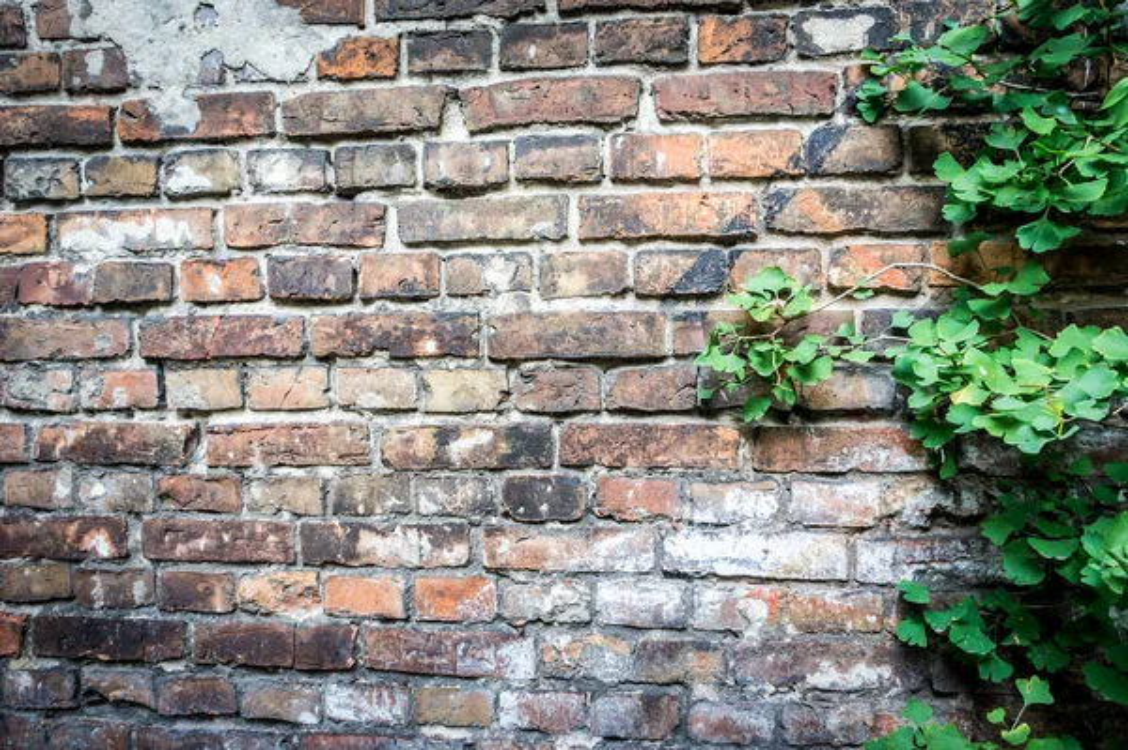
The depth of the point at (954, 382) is 1.2 m.
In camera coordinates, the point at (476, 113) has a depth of 1.3 m.
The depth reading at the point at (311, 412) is 1.3 m.
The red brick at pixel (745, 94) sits 1.3 m from the camera.
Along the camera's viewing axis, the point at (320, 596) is 1.3 m out.
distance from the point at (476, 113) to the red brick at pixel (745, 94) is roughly 0.4 m
